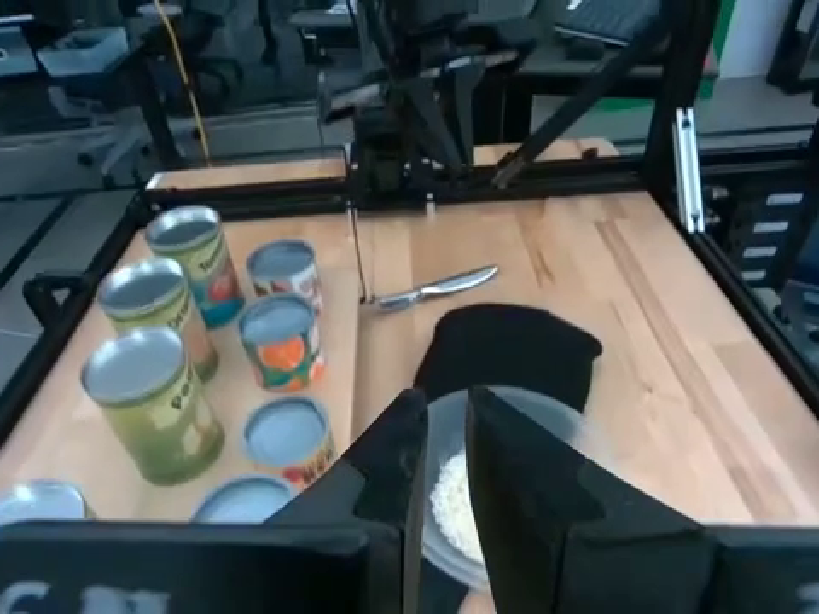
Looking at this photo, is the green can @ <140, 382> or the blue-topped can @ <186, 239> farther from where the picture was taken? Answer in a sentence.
Given the green can @ <140, 382> and the blue-topped can @ <186, 239>, the farther one from the lens is the blue-topped can.
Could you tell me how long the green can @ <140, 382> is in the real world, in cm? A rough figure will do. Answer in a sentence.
Measured end to end, the green can @ <140, 382> is approximately 11 cm.
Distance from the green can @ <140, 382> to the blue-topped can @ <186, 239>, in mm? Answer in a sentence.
Measured point to point, the blue-topped can @ <186, 239> and the green can @ <140, 382> are 180 mm apart.
